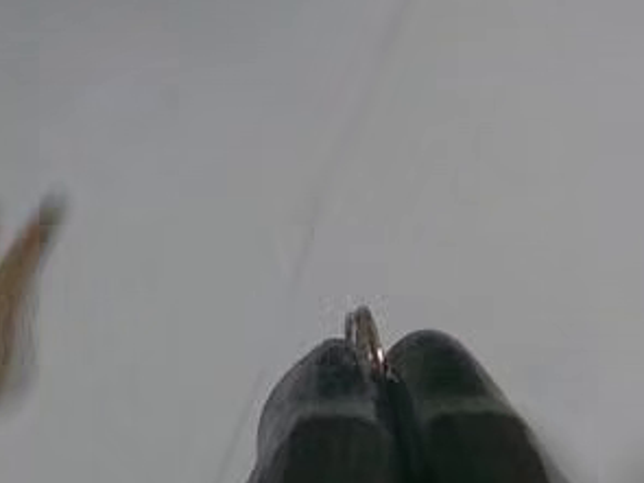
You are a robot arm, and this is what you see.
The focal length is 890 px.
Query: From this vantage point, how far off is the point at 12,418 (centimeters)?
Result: That's 15.0 centimeters.
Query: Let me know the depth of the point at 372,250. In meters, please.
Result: Roughly 0.185 meters.
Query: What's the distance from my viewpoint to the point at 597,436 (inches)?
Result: I'd say 5.9 inches.
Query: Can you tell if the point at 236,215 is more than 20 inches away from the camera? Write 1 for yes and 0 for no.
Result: 0
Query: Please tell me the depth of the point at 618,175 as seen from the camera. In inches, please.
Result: 8.2 inches or so.
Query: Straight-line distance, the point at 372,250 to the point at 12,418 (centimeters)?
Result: Around 7.8 centimeters, point to point.
